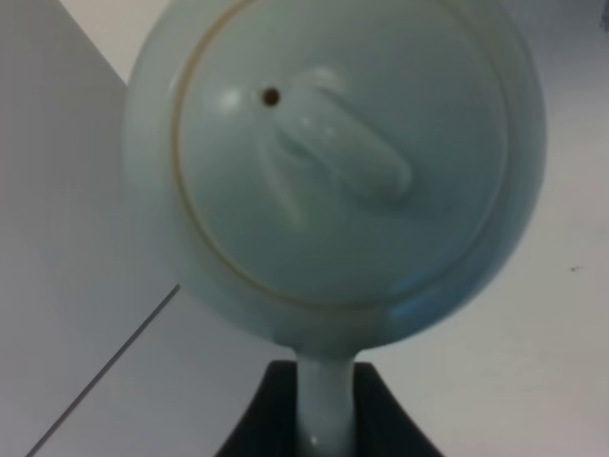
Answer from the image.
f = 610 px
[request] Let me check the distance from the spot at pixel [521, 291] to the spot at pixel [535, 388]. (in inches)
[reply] About 2.2 inches apart.
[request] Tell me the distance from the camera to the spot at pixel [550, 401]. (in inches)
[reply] Close to 10.2 inches.
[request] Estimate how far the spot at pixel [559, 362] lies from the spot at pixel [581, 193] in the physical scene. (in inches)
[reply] I'd say 3.3 inches.
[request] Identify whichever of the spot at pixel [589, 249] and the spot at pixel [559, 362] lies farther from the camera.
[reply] Looks like the spot at pixel [559, 362].
